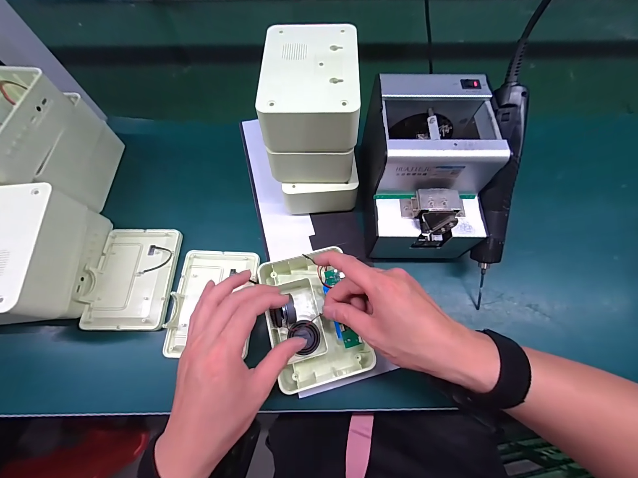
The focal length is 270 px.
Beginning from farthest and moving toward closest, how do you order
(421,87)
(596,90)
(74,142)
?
(596,90) > (74,142) > (421,87)

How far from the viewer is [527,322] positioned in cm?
34.5

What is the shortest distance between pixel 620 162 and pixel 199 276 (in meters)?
0.656

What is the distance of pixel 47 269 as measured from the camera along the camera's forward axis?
10.85 inches

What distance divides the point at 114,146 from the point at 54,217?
18.6cm

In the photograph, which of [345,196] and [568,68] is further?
[568,68]

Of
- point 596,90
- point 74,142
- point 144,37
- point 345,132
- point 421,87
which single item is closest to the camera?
point 345,132

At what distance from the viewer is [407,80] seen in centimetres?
30.6

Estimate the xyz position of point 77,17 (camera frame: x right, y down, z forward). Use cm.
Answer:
(-53.6, -49.1, 59.6)

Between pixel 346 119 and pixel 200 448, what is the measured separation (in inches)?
11.89

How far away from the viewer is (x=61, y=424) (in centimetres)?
93.3

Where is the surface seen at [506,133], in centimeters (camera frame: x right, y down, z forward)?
(20.5, -11.6, 29.4)

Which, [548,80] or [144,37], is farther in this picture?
[144,37]

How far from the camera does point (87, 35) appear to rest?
0.621m

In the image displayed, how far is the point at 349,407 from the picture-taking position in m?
0.316

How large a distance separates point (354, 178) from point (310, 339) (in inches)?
8.36

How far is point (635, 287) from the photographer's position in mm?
412

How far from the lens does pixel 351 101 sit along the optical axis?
25.9 centimetres

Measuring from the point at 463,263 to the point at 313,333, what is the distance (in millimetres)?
238

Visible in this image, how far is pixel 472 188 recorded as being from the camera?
0.327m

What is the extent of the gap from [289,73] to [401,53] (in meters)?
0.563

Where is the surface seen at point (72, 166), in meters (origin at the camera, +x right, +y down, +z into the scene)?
(-0.324, -0.095, 0.353)

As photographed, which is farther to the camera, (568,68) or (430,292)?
(568,68)
